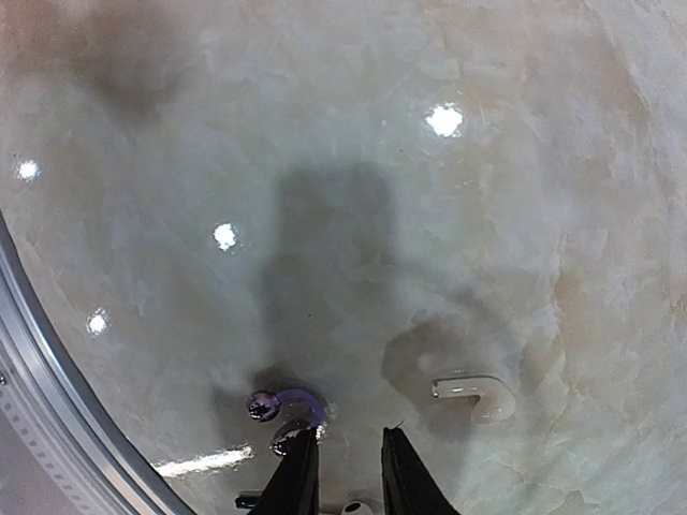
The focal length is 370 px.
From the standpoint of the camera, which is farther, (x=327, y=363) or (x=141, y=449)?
(x=141, y=449)

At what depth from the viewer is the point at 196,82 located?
11.2 cm

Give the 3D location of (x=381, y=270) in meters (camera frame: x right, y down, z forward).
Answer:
(0.012, 0.005, 0.119)

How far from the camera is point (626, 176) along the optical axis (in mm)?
101

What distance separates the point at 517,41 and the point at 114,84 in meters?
0.15

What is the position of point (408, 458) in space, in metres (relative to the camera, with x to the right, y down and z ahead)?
(0.014, 0.046, 0.074)

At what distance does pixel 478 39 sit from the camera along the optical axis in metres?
0.10

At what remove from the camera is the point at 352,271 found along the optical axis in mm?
121

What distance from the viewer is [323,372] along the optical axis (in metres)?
0.13

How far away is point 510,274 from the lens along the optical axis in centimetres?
11.4

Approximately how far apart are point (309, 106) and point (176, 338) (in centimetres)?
10.3

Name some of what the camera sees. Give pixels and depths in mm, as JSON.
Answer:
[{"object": "white earbud", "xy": [474, 394], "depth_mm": 123}]

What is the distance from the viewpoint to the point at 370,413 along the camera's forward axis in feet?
0.43

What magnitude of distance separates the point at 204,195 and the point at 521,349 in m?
0.13

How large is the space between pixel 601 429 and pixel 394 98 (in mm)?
163

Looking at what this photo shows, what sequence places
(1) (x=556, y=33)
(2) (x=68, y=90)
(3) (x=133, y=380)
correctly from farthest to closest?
(3) (x=133, y=380) → (2) (x=68, y=90) → (1) (x=556, y=33)

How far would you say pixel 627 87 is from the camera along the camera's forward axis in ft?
0.30

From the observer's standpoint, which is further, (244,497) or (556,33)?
(244,497)
